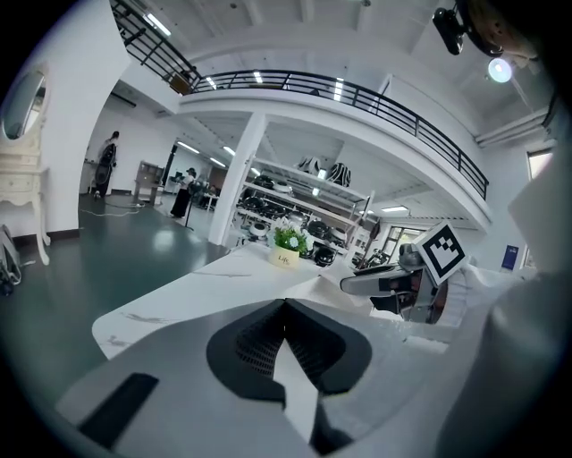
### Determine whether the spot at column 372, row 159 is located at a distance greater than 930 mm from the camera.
yes

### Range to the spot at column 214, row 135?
about 358 cm

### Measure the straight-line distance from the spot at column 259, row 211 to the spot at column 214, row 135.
about 363 cm

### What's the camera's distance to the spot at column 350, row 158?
about 248 cm

